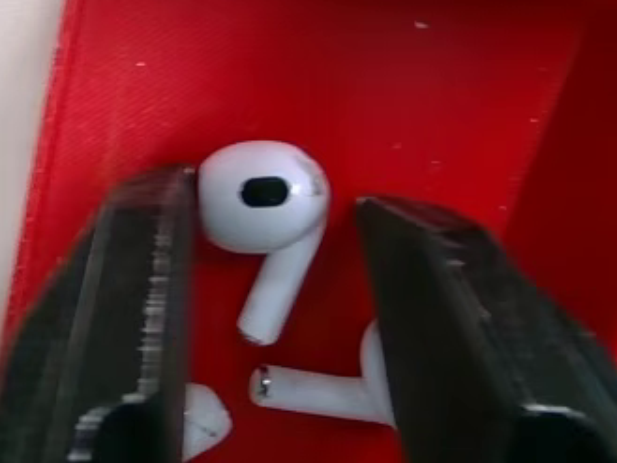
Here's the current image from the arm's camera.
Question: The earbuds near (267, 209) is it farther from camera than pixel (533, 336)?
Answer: Yep

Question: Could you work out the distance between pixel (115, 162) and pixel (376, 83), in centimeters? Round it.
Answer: 4 cm

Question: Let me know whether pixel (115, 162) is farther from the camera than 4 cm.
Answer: Yep

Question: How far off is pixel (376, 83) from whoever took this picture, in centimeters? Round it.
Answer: 10 cm

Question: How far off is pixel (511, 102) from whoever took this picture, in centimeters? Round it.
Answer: 11 cm

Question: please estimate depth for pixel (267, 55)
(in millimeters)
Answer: 99 mm

